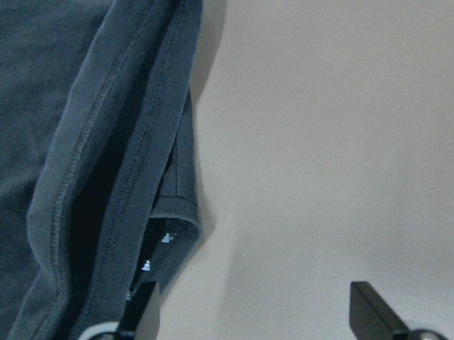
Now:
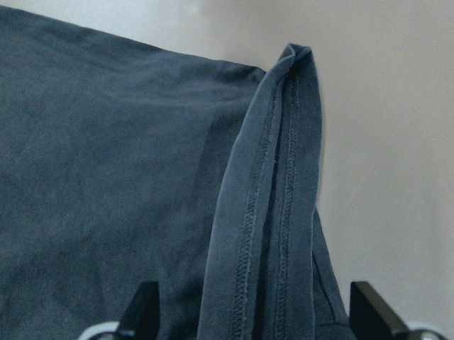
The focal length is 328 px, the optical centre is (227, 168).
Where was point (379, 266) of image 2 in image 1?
[247, 166]
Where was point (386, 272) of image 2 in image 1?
[253, 171]
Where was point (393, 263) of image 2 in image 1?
[262, 165]
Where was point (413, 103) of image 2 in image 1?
[333, 25]
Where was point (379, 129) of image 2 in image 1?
[288, 48]
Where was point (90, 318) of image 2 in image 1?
out of view
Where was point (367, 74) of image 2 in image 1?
out of view
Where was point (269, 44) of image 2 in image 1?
out of view
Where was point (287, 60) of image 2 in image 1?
out of view
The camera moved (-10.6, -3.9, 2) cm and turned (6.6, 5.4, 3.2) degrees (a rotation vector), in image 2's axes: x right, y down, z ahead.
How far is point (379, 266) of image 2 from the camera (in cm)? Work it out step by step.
Match in image 1: (247, 166)
Lens distortion: small
Corrected for the turn = (247, 166) rotated by (-6.6, -5.4, -3.2) degrees = (217, 204)
Disparity in x = 217 − 379 = -162 px
Pixels from centre = 217 − 227 = -10 px
Depth = (focal length × move right − pixels from centre × move ahead) / disparity = (328 × (-10.6) − (-10) × 2) / (-162) = (-3476.8 − (-20)) / (-162) = -3456.8 / (-162) = 21.3 cm
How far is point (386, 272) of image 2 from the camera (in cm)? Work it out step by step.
Match in image 1: (253, 171)
Lens distortion: small
Corrected for the turn = (253, 171) rotated by (-6.6, -5.4, -3.2) degrees = (223, 208)
Disparity in x = 223 − 386 = -163 px
Pixels from centre = 223 − 227 = -4 px
Depth = (focal length × move right − pixels from centre × move ahead) / disparity = (328 × (-10.6) − (-4) × 2) / (-163) = (-3476.8 − (-8)) / (-163) = -3468.8 / (-163) = 21.3 cm
